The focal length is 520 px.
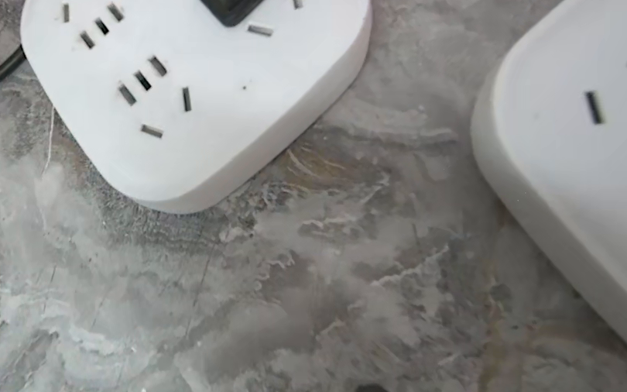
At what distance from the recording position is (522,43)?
0.473ft

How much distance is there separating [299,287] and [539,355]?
0.061 m

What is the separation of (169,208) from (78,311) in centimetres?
5.5

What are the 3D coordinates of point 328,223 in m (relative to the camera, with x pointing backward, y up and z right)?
(-0.171, -0.007, 0.003)

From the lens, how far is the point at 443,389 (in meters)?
0.164

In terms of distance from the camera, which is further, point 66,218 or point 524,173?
point 66,218

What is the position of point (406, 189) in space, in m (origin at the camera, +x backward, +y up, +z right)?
(-0.171, 0.003, 0.025)

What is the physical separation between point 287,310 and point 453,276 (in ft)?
0.154

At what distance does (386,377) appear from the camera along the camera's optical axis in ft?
0.540

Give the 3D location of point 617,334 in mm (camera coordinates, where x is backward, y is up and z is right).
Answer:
(-164, -30, 71)

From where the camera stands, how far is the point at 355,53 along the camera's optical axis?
0.509ft

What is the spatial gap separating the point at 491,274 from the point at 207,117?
0.087 meters

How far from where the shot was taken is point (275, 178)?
17.4 cm

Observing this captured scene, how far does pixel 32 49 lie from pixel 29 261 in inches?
2.90

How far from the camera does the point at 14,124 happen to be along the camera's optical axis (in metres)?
0.185

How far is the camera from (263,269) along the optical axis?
17.1 cm

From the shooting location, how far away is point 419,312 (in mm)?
166

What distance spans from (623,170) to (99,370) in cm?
15.1

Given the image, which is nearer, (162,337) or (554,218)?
(554,218)

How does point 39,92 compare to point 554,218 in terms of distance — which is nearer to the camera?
point 554,218

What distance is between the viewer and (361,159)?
6.81 inches
